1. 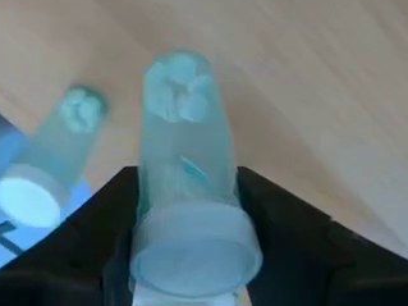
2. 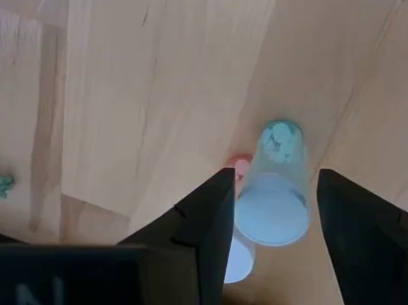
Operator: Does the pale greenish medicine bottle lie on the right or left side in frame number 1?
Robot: left
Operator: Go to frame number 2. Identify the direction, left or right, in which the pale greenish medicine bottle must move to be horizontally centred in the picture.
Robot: left
